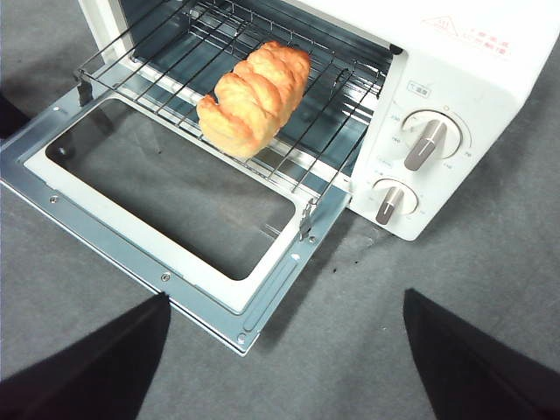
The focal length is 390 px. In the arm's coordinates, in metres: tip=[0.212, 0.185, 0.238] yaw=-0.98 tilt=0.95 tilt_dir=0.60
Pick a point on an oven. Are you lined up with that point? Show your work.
Oven: pixel (477, 61)
Spot straight below the gripper: (285, 403)
Error right in the picture ≈ 0.096 m
Error up in the picture ≈ 0.134 m
Picture right, in the arm's axes = (cos(yaw), sin(yaw)) = (cos(-0.98), sin(-0.98)) = (0.557, -0.830)
Picture up, in the arm's axes = (-sin(yaw), cos(yaw)) = (0.830, 0.557)
Move = error right × picture right + error up × picture up = 0.096 × (0.557, -0.830) + 0.134 × (0.830, 0.557) = (0.165, -0.005) m
New position = tip + move = (0.212, 0.185) + (0.165, -0.005) = (0.377, 0.180) m
Length of the move = √(0.165² + (-0.005)²) = 0.165 m
Lined up (within 0.02 m)? 0.165 ≥ 0.02, so no
